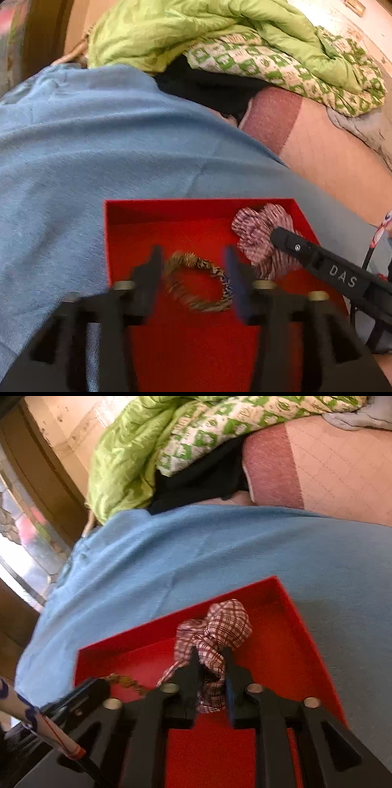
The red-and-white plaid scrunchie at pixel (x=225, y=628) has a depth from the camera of 13 cm.
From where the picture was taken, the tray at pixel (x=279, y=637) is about 14 cm away.
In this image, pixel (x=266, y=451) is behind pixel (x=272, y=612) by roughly 8 cm.
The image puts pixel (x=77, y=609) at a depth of 30 cm.
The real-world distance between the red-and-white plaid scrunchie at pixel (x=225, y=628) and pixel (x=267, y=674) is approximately 5 cm.
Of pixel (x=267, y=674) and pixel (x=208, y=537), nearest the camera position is pixel (x=267, y=674).
